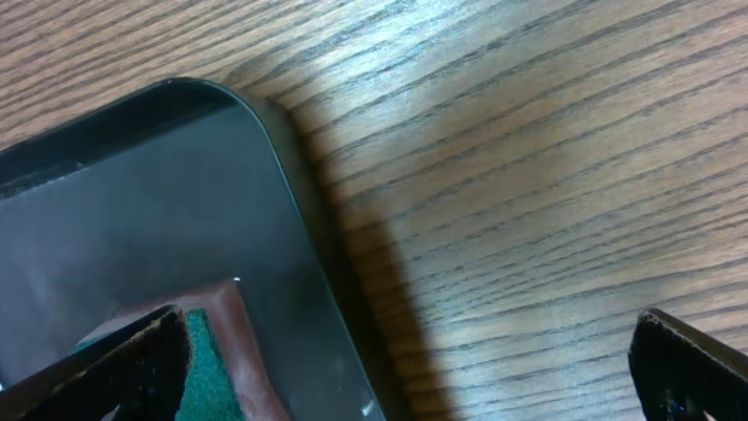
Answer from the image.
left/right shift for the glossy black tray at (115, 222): Left by 4.6 in.
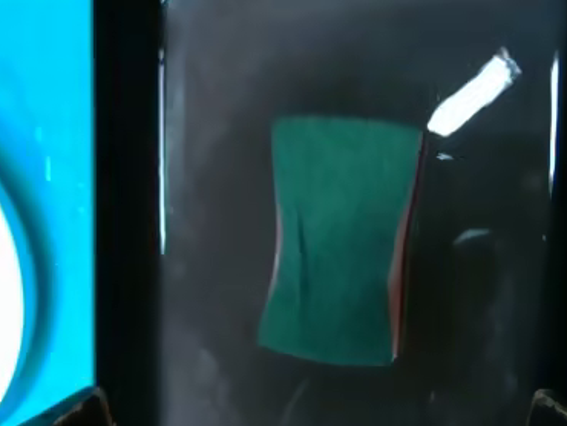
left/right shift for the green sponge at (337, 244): Right by 0.3 in.
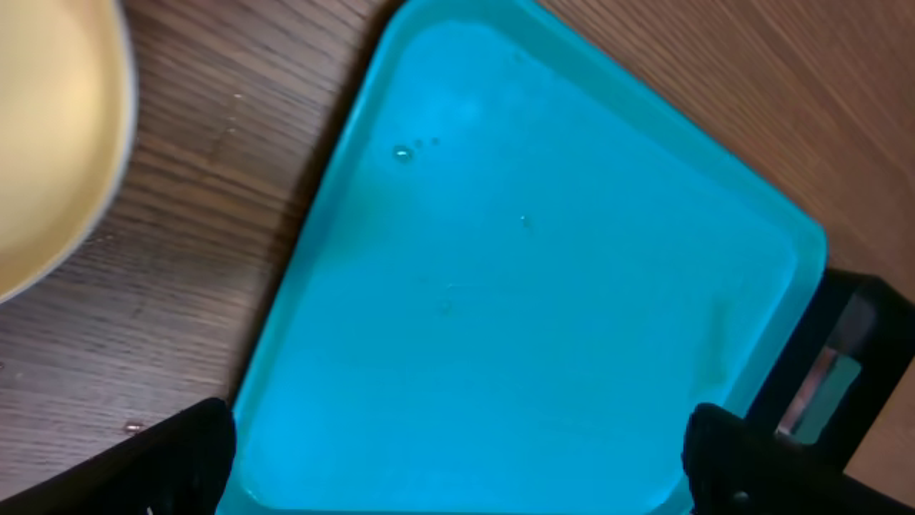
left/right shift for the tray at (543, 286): Right by 2.0 in.
